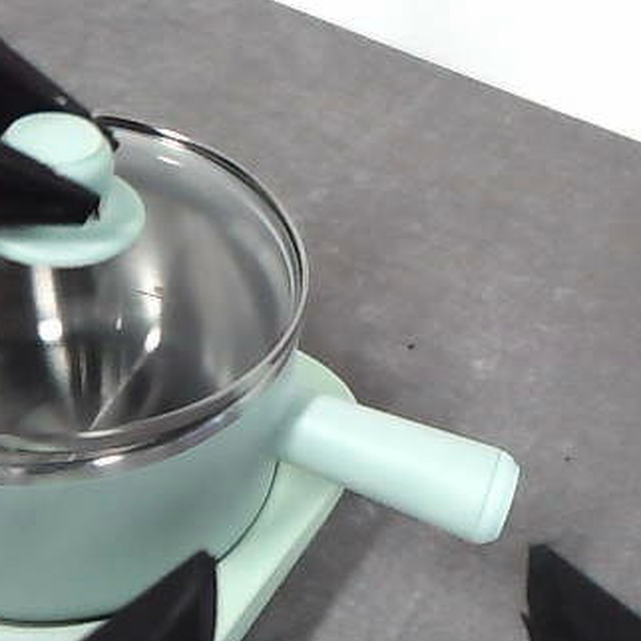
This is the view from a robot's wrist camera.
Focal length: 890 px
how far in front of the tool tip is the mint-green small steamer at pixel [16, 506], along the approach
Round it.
11 centimetres
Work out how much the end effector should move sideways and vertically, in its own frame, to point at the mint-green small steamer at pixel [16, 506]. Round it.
Left: 10 centimetres; down: 5 centimetres
